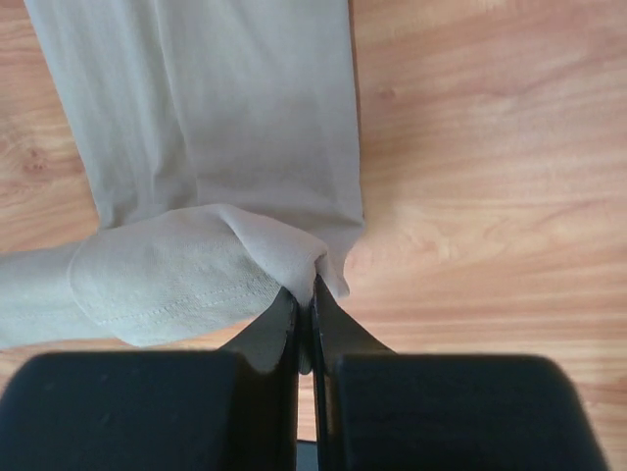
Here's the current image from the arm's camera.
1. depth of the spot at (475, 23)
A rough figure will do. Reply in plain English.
Maybe 17cm.
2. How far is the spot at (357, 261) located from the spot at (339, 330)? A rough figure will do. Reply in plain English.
They're about 15cm apart.
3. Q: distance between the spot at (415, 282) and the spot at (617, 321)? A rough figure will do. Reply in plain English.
11cm or so.
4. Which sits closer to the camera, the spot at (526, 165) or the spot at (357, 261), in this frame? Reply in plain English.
It's the spot at (526, 165).
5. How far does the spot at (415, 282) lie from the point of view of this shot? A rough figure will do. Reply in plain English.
23cm or so.
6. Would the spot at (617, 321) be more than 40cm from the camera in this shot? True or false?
false
